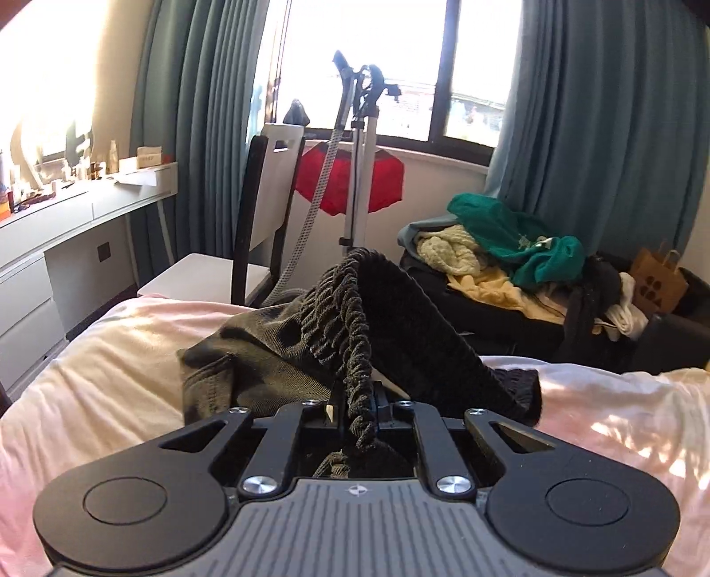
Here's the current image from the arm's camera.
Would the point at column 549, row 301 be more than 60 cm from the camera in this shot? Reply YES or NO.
YES

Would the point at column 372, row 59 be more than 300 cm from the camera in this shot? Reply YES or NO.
NO

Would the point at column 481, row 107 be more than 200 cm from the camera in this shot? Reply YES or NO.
NO

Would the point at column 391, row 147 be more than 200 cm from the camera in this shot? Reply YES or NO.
NO

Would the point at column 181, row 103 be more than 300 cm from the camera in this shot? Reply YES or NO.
NO

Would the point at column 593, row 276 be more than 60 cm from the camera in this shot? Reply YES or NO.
YES

